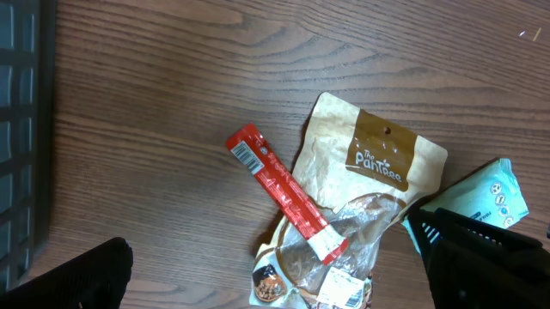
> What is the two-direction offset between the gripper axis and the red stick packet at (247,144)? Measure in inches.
1.1 in to the left and 1.4 in down
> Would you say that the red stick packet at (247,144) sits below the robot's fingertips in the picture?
No
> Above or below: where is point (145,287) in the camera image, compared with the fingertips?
Below
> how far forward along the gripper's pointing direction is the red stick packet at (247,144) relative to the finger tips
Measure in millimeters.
About 171 mm
